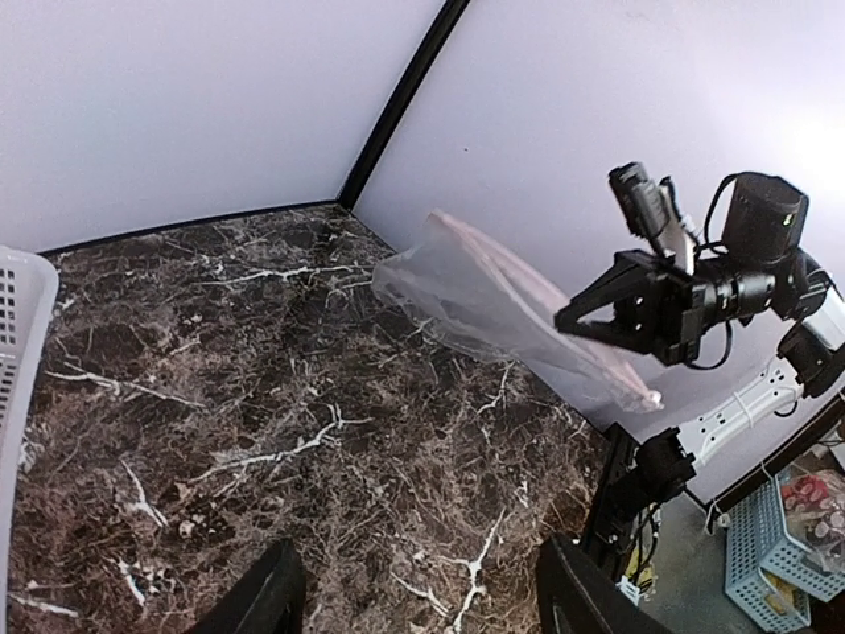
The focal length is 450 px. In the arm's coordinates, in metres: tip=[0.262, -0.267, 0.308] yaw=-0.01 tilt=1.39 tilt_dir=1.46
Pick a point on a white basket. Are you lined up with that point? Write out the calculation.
White basket: at (28, 276)
Spot straight below the gripper: below the picture
Gap right in the picture ≈ -0.274 m
Gap up in the picture ≈ 0.212 m
Picture right, in the arm's axes = (cos(yaw), sin(yaw)) = (cos(-0.01), sin(-0.01)) = (1.000, -0.010)
Picture up, in the arm's axes = (-sin(yaw), cos(yaw)) = (0.010, 1.000)
Move = gap right × picture right + gap up × picture up = -0.274 × (1.000, -0.010) + 0.212 × (0.010, 1.000) = (-0.272, 0.215) m
Goal = tip + move = (0.262, -0.267) + (-0.272, 0.215) = (-0.010, -0.052) m
Length of the move = √((-0.272)² + 0.215²) = 0.347 m
Lined up (within 0.02 m)? 0.347 ≥ 0.02, so no
